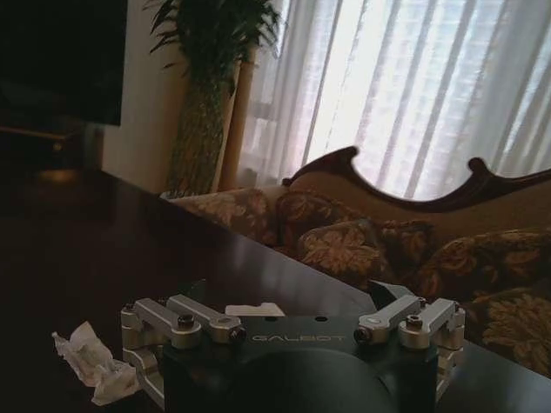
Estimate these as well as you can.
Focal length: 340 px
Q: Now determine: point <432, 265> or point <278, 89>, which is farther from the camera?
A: point <278, 89>
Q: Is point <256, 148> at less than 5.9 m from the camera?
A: yes
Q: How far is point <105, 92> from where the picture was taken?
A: 2.12 m
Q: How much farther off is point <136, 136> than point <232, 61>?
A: 0.63 m
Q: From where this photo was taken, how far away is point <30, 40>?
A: 1.85 m
